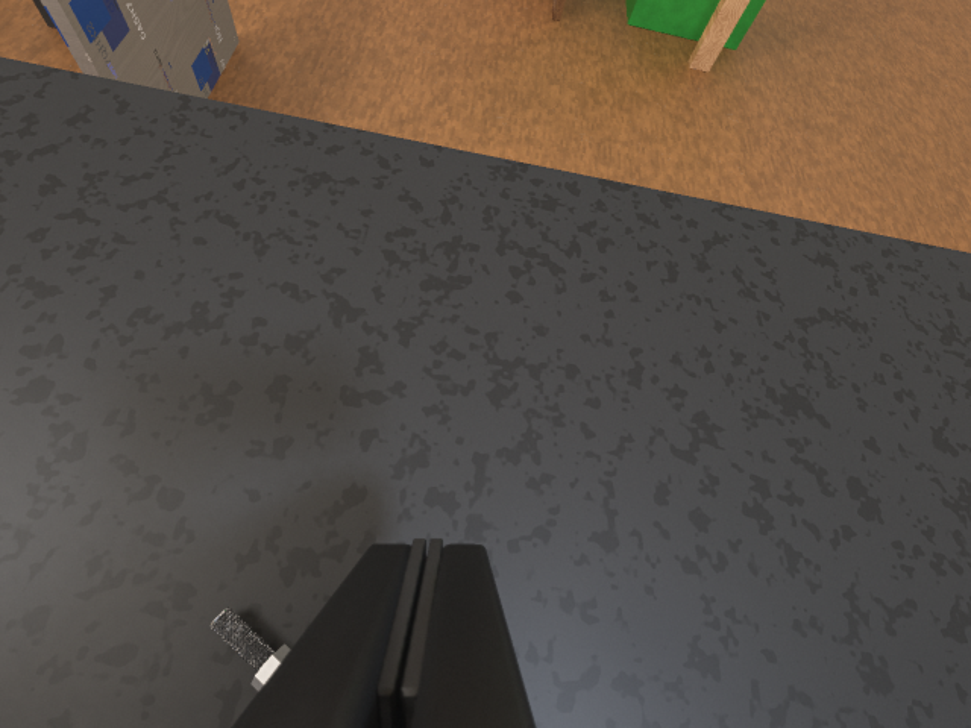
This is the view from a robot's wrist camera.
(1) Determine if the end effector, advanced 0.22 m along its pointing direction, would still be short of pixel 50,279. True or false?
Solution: False.
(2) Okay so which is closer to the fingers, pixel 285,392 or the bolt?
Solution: bolt
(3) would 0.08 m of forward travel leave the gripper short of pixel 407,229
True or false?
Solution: True.
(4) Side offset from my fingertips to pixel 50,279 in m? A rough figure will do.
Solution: left 0.14
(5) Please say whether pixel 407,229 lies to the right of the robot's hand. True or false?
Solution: False.
